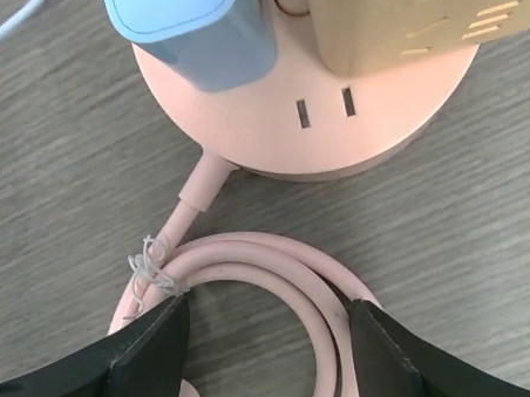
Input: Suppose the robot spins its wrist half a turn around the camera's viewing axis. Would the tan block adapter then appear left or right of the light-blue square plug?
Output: Left
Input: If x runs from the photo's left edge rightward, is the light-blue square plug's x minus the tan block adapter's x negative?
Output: Yes
